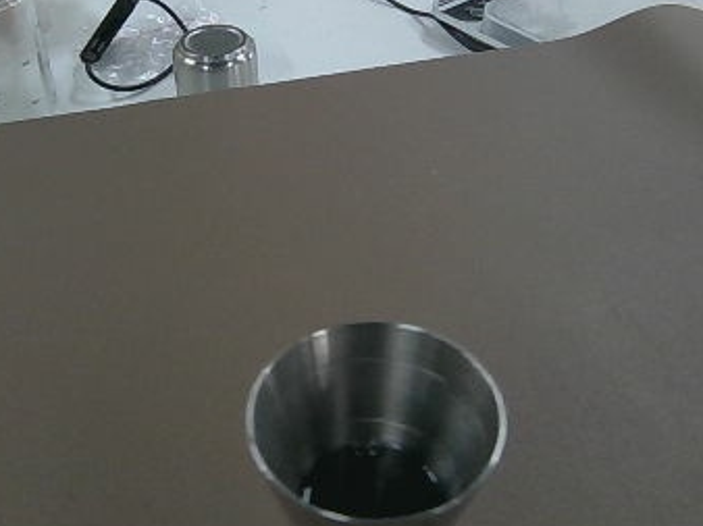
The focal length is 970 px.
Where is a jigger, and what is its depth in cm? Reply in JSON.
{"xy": [373, 421], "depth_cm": 20.1}
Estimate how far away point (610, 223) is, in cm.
40.3
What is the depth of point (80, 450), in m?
0.318
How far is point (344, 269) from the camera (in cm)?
38.6
